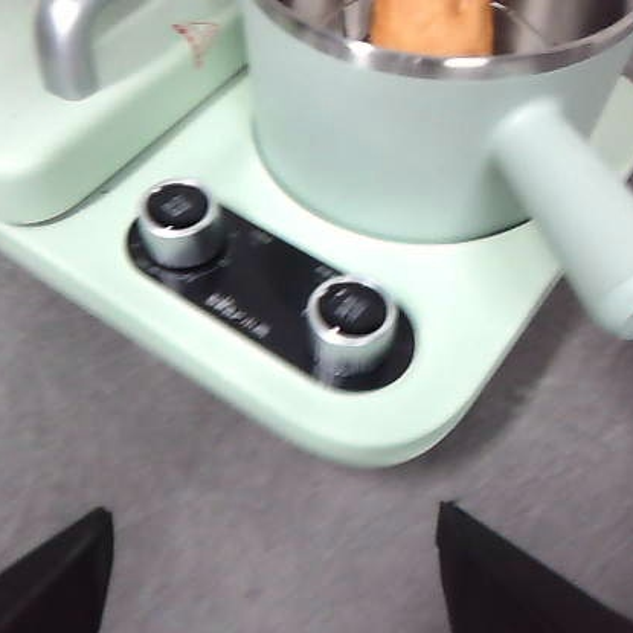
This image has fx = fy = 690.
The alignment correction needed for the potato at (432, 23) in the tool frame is 7.1 cm to the right and 10.2 cm up.
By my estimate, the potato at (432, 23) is 31.1 cm from the camera.
